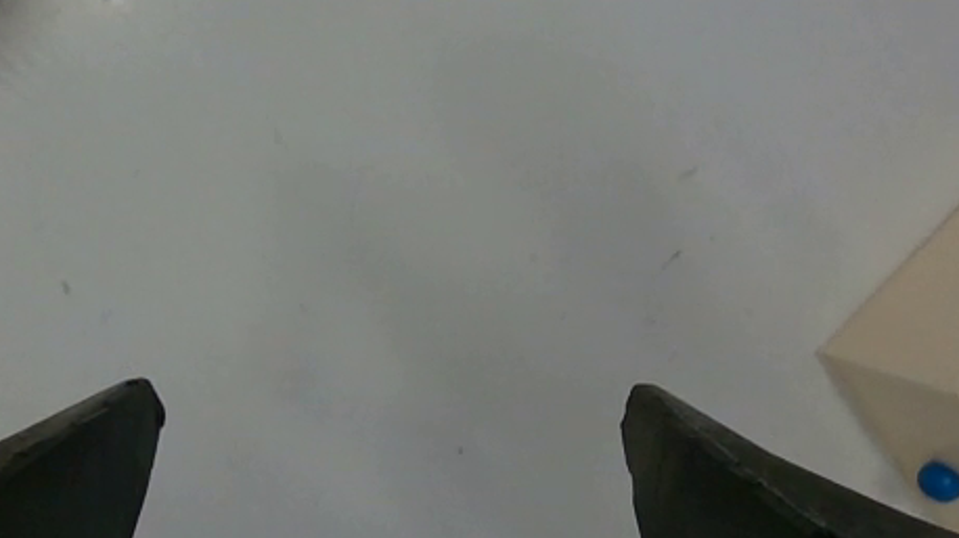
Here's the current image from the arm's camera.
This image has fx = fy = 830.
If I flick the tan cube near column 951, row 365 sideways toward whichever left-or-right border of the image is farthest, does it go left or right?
left
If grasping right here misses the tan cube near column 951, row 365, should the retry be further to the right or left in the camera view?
right
